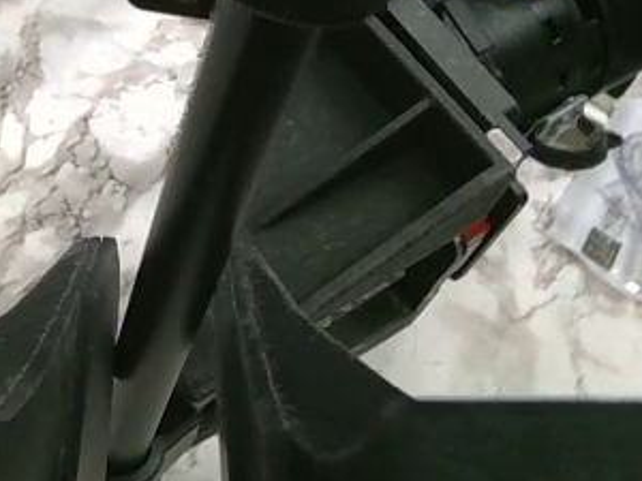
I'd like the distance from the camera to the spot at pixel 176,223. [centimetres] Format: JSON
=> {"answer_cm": 11.3}
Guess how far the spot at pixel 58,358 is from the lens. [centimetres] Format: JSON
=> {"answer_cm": 9.7}
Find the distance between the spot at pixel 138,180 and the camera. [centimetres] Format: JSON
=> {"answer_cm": 40.3}
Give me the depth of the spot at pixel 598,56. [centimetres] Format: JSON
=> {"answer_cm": 24.4}
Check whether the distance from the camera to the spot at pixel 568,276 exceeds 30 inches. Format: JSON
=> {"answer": false}
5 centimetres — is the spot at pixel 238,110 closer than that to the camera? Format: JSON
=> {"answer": false}
